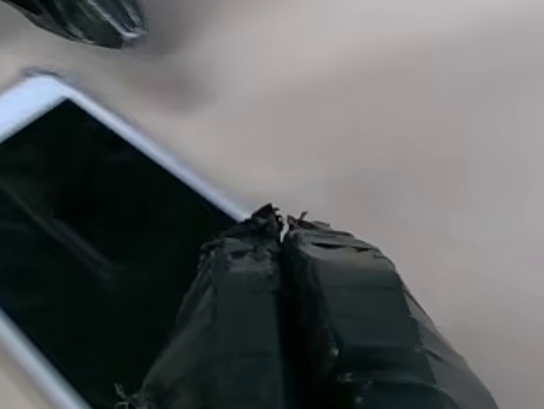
When you look at this picture and think about how far things are from the camera, which would you say is nearer, the point at (x=392, y=337) or the point at (x=252, y=228)? Tell me briefly. It's the point at (x=392, y=337).
distance camera the point at (x=257, y=106)
Tell me briefly. It's roughly 17.8 cm from the lens.
Tell me if the point at (x=201, y=17) is nearer to the camera than 30 cm. (yes/no) Yes.
Let me know the depth of the point at (x=267, y=26). Tell me briefly. The depth is 19.7 cm.
What distance is the point at (x=247, y=358) from the camera at? Tell me briefly. Roughly 6.3 cm.
Quick one: depth of the point at (x=245, y=286)? Tell me briefly. Its depth is about 7.3 cm.
What is the Euclidean distance between the point at (x=257, y=106) and the point at (x=247, y=358)? Tell me briefly. Approximately 12.1 cm.
